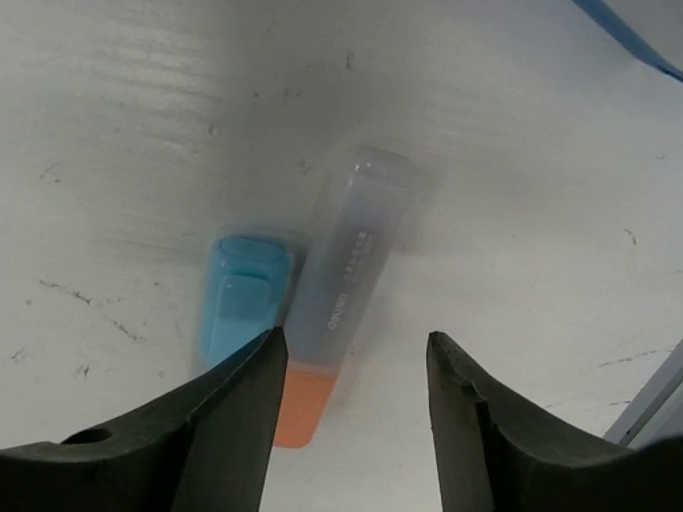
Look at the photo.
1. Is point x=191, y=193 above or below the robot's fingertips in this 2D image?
Point x=191, y=193 appears above the robot's fingertips in the 2D image.
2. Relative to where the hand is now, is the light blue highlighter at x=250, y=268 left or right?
Hmm, left.
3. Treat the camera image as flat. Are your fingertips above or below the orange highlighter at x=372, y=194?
In the camera image, the fingertips are below the orange highlighter at x=372, y=194.
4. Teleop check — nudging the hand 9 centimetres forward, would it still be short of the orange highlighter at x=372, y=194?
No.
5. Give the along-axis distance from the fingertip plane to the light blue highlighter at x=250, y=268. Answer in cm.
About 2.0 centimetres.
